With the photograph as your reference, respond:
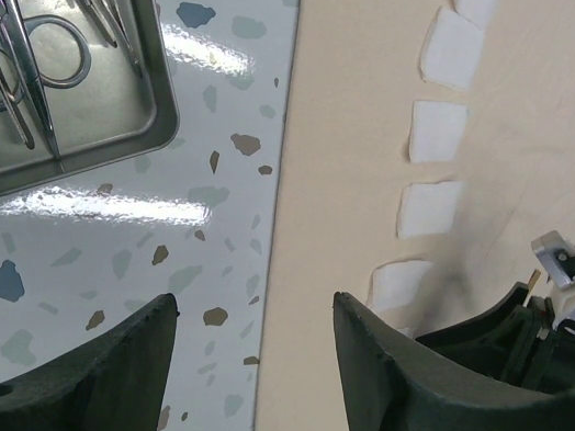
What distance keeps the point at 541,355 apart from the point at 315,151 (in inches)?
9.72

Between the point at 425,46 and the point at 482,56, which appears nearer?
the point at 425,46

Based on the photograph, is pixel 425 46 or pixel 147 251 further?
pixel 425 46

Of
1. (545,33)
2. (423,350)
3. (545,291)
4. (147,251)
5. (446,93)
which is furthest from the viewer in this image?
(545,291)

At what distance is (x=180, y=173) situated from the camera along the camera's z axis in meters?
0.228

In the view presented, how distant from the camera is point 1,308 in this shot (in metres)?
0.195

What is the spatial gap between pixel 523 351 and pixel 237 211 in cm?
25.9

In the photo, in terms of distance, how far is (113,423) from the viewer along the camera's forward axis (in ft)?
0.282

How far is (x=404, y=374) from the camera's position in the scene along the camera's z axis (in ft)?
0.259

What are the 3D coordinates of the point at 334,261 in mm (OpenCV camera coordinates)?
(35, 35, 327)

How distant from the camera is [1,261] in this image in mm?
189

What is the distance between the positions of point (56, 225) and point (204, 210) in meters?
0.077

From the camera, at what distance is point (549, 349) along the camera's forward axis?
33.8 centimetres

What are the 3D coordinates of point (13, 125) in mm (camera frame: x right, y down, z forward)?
(-113, -37, 174)

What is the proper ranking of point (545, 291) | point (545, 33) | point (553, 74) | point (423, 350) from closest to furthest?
1. point (423, 350)
2. point (545, 33)
3. point (553, 74)
4. point (545, 291)

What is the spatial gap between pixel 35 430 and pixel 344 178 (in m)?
0.262

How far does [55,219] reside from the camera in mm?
197

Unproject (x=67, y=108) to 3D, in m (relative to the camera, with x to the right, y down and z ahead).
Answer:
(-0.095, -0.047, 0.184)

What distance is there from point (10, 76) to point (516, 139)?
1.416ft

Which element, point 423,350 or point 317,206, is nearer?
point 423,350

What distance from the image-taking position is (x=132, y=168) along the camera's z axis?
0.693ft

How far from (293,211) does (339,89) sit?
0.272 ft

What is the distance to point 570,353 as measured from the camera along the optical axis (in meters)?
0.342
